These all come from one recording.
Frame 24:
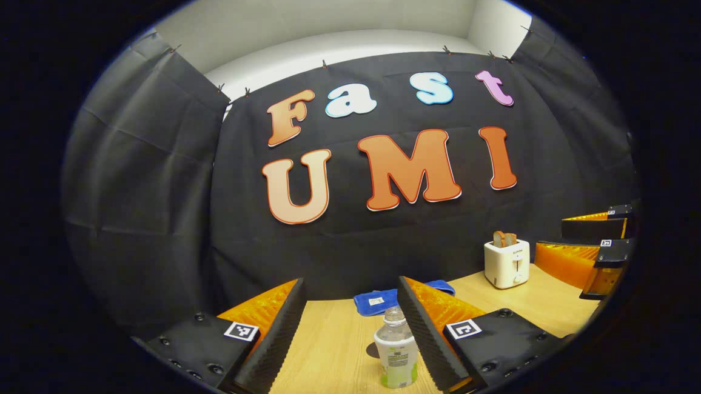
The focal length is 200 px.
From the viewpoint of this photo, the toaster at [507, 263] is 41 centimeters away.
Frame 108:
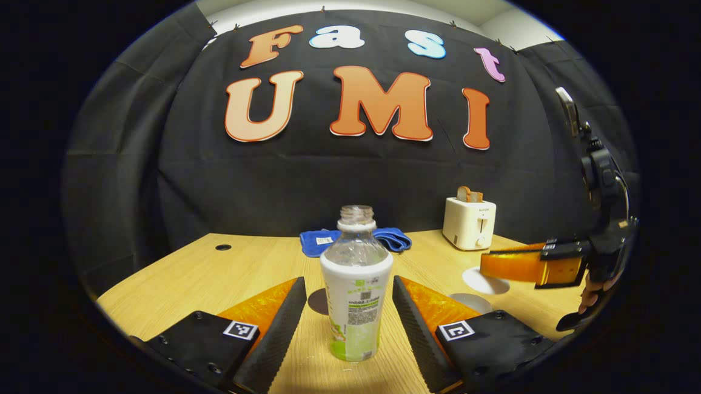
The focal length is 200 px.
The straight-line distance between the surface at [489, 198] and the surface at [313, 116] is 82 centimeters.
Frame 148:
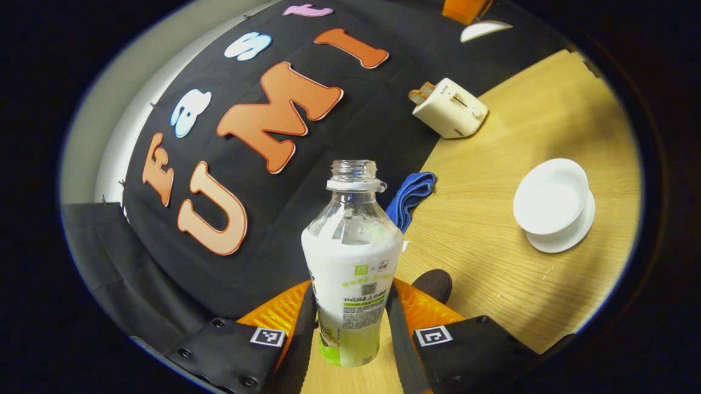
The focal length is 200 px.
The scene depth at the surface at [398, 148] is 59 centimeters.
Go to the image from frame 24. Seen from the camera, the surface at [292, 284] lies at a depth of 13 centimeters.
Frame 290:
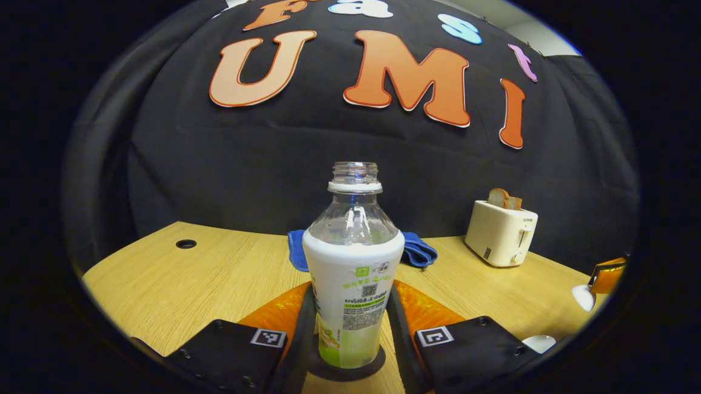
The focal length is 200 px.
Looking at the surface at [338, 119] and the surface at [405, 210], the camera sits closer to the surface at [338, 119].
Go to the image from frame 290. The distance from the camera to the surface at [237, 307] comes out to 19 centimeters.
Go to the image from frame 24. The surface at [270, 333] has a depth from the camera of 7 centimeters.
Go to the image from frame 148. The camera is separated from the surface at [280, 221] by 55 centimeters.
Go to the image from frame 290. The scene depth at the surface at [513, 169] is 52 centimeters.
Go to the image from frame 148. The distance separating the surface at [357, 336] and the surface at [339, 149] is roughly 54 centimeters.
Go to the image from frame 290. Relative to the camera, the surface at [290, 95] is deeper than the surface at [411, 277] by 6 centimeters.
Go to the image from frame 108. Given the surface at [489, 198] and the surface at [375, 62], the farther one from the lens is the surface at [489, 198].
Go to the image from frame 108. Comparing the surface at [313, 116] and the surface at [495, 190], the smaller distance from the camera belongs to the surface at [313, 116].
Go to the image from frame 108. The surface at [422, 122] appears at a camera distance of 61 centimeters.
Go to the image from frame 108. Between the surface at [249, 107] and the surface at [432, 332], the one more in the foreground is the surface at [432, 332].
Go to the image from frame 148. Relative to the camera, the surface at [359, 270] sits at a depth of 9 centimeters.
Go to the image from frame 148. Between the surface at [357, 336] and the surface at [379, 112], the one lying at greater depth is the surface at [379, 112].
